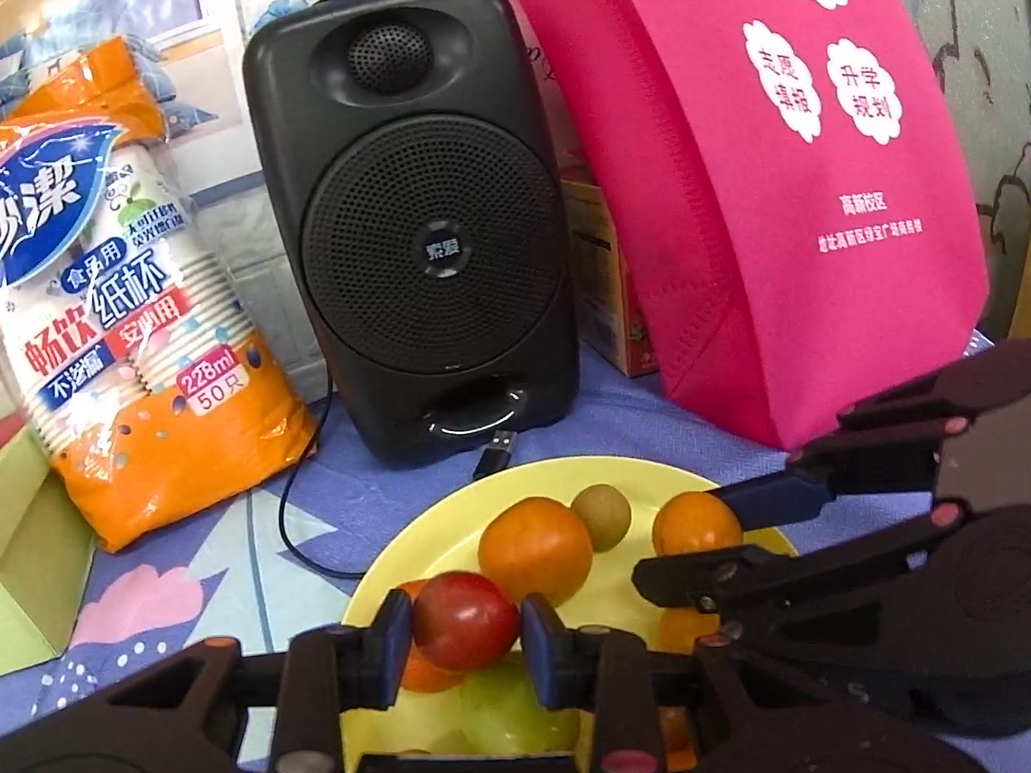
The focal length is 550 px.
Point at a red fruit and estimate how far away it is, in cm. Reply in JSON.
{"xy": [463, 622], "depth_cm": 13.8}
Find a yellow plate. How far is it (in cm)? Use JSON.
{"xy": [437, 541], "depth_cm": 23.6}
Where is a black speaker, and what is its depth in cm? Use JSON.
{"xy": [397, 113], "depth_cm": 18.9}
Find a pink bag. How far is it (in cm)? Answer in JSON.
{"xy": [768, 133], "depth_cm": 19.2}
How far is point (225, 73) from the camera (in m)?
0.24
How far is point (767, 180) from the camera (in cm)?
19.3
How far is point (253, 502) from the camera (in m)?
0.29
